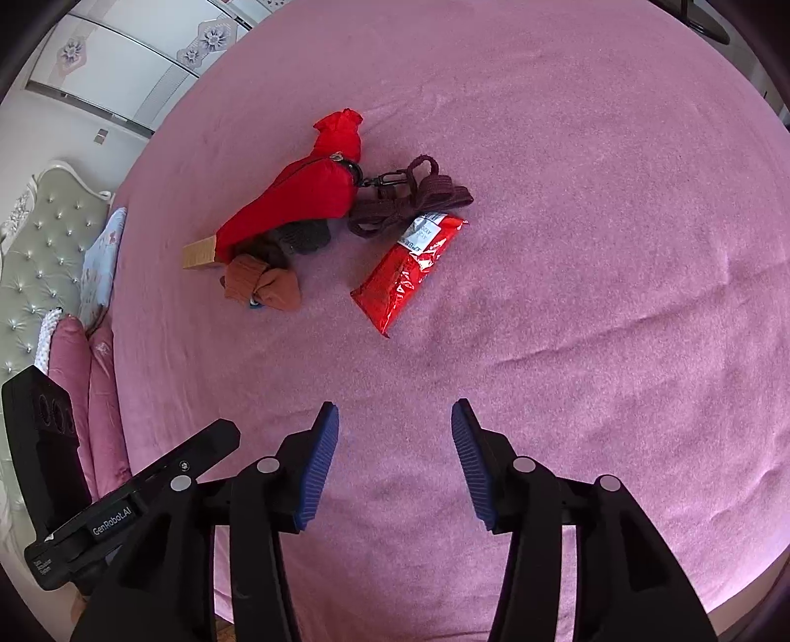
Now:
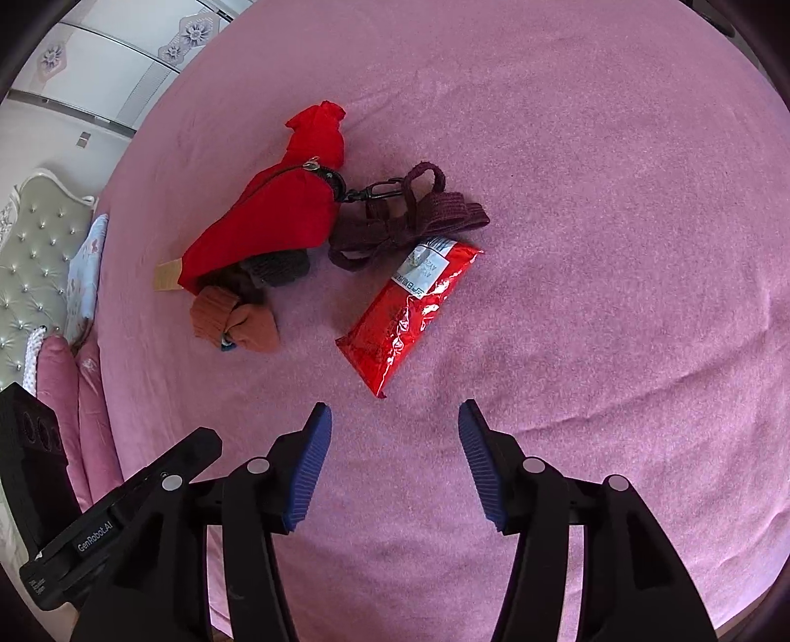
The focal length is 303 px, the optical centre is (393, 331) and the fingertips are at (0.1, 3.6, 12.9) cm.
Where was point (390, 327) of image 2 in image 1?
[395, 277]
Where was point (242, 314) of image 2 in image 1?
[271, 276]
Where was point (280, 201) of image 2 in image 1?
[312, 182]
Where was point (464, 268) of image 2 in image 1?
[453, 233]
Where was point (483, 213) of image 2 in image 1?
[468, 194]
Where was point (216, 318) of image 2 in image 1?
[248, 279]
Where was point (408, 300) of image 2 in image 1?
[409, 255]
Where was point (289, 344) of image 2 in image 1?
[309, 303]
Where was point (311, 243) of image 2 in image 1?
[334, 214]
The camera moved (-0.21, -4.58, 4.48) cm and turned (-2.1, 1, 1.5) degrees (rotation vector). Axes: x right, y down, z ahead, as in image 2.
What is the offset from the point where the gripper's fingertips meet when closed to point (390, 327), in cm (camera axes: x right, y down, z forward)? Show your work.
Match in image 1: (395, 277)
Lens distortion: small
Corrected for the turn = (395, 277) rotated by (2.1, -1, -1.5) degrees = (388, 265)
Disparity in y = 265 - 327 = -62 px
Pixels from centre = 265 - 331 = -66 px
Depth = (focal length × move down - pixels from centre × move ahead) / disparity = (303 × (-4.58) - (-66) × 4.48) / (-62) = (-1387.74 - (-295.68)) / (-62) = -1092.06 / (-62) = 17.6 cm
Right of the camera = (x - centre x) × depth / focal length = (390 - 393) × 17.6 / 303 = -0.2 cm
Down from the camera = (y - centre y) × depth / focal length = (327 - 331) × 17.6 / 303 = -0.2 cm
From the fingertips = (right, down, depth) - fingertips = (-0.2, -0.2, 17.6) - (0.1, 3.6, 12.9) = (-0.3, -3.8, 4.7) cm
Is that point where the fingertips would close? no
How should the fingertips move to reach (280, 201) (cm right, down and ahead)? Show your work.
Match in image 1: (312, 182)
Lens distortion: too large to triangulate
Depth ≈ 16.7 cm
Right of the camera ≈ -7.0 cm
Down from the camera ≈ -8.1 cm
From the fingertips = (right, down, depth) - fingertips = (-7.0, -8.1, 16.7) - (0.1, 3.6, 12.9) = (-7.1, -11.7, 3.8) cm
Is that point where the fingertips would close? no
